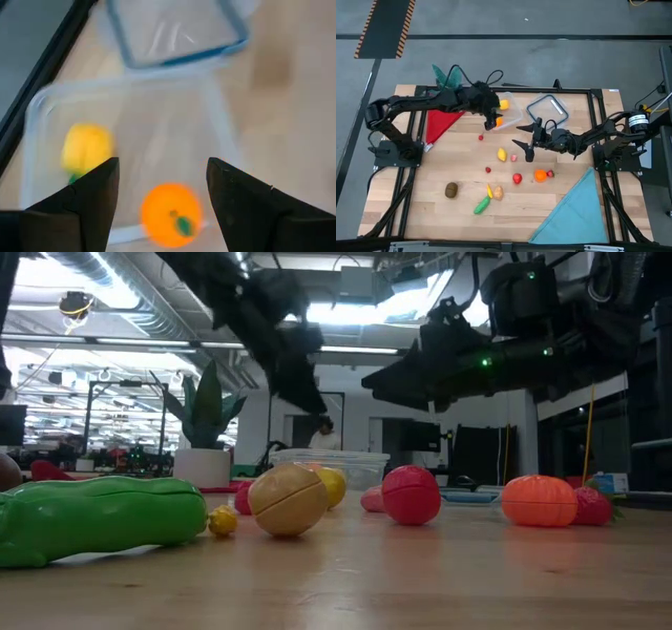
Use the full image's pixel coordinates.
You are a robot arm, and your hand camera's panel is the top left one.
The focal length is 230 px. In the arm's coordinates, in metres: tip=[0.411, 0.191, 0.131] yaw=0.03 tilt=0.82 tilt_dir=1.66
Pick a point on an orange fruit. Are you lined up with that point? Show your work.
Orange fruit: pixel (171, 213)
Spot straight below the gripper: (163, 197)
Gap right in the image ≈ 0.006 m
Gap up in the image ≈ -0.011 m
Image right, in the arm's axes = (cos(yaw), sin(yaw)) = (cos(0.03), sin(0.03)) = (1.000, 0.030)
Image up, in the arm's axes = (-sin(yaw), cos(yaw)) = (-0.030, 1.000)
Move = gap right × image right + gap up × image up = 0.006 × (1.000, 0.030) + (-0.011) × (-0.030, 1.000) = (0.006, -0.011) m
Goal = tip + move = (0.411, 0.191) + (0.006, -0.011) = (0.417, 0.180) m
Length of the move = √(0.006² + (-0.011)²) = 0.013 m
Lined up (within 0.02 m)? 0.013 < 0.02, so yes
